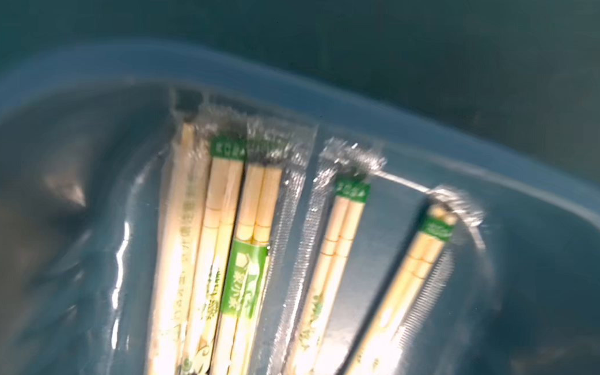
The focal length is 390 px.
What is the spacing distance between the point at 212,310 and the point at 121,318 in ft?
0.11

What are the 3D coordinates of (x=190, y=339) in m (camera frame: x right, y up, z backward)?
(-0.040, -0.053, -0.149)

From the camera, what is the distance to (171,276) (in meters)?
0.14

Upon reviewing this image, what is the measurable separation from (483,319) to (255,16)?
5.26 inches

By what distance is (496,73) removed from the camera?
126 millimetres

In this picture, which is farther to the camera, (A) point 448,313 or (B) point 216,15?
(A) point 448,313

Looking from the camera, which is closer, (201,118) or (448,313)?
(201,118)

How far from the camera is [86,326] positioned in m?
0.15

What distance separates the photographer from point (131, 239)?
141 mm

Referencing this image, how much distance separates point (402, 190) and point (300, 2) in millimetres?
68

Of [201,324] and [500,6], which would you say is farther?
[201,324]

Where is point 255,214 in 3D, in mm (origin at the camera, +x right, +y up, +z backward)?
(-15, -9, -135)

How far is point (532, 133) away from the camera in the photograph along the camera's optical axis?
0.13 metres

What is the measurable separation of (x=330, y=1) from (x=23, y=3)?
0.310 feet

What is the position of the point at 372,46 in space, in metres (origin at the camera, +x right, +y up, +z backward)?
(0.024, 0.043, -0.125)

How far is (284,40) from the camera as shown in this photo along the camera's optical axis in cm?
12.6

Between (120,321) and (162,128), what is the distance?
7.2 centimetres

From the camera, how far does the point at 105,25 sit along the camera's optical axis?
0.415ft

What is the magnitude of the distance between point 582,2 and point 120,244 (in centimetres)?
17.3

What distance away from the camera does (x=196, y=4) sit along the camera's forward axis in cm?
12.4

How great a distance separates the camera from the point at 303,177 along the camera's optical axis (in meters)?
0.13
